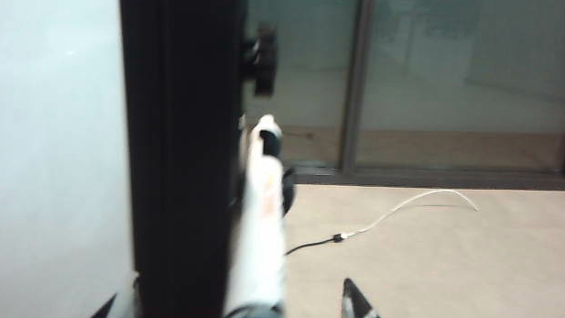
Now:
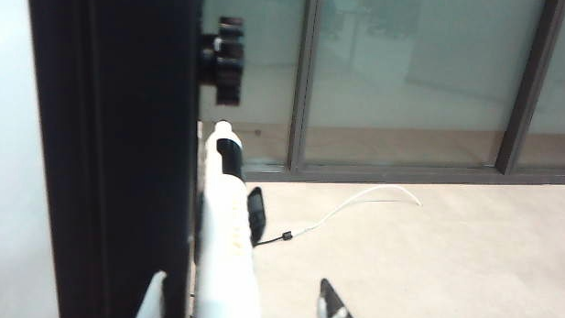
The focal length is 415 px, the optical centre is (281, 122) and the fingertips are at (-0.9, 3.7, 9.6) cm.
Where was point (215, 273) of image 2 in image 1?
[250, 231]
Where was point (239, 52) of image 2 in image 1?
[273, 55]
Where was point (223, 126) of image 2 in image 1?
[266, 119]
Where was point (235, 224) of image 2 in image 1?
[269, 195]
